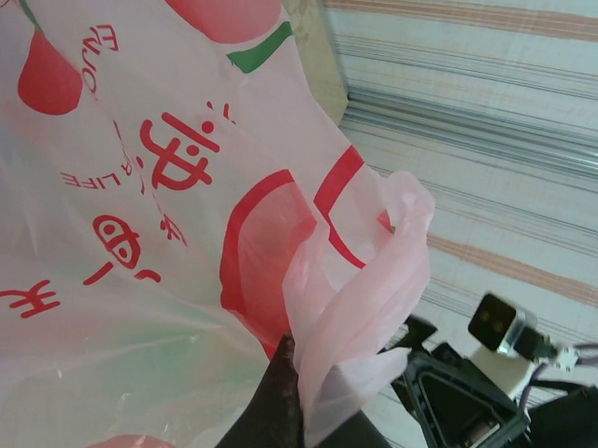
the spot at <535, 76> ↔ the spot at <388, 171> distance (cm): 32.2
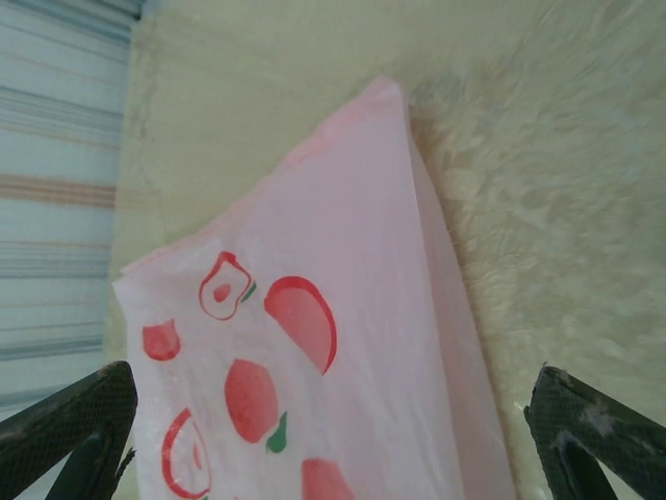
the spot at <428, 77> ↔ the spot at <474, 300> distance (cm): 9.7
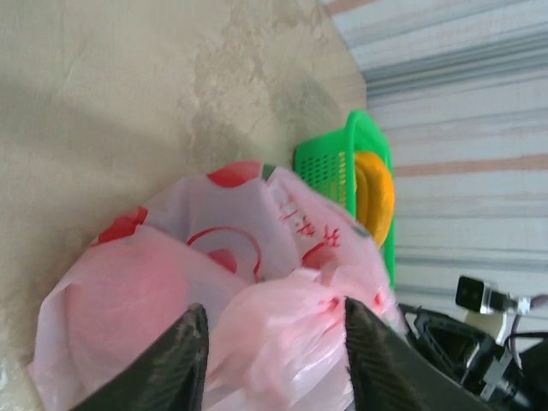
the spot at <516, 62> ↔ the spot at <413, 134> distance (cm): 26.5
